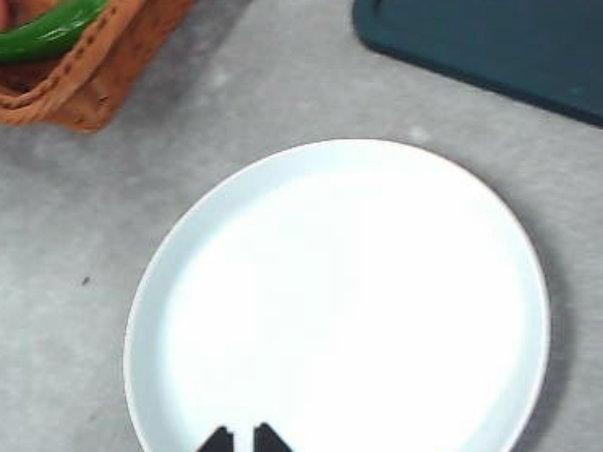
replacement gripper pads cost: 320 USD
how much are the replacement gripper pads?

The replacement gripper pads cost 320 USD.

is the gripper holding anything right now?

No, the dark gripper tips at the bottom edge don't appear to be holding anything.

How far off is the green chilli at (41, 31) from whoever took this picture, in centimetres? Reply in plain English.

Roughly 43.2 cm.

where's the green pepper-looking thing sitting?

It's in the brown woven basket.

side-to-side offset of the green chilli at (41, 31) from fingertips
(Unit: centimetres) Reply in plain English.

11.7 cm left, approximately.

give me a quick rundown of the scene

A large round white plate or shallow dish, with nothing on it, takes up most of a grey mottled surface. A brown woven basket with a shiny green pepper-like item and a bit of something reddish is cut off at the top left, and a dark flat object with a rounded corner is at the top right. Two dark gripper tips show at the bottom edge.

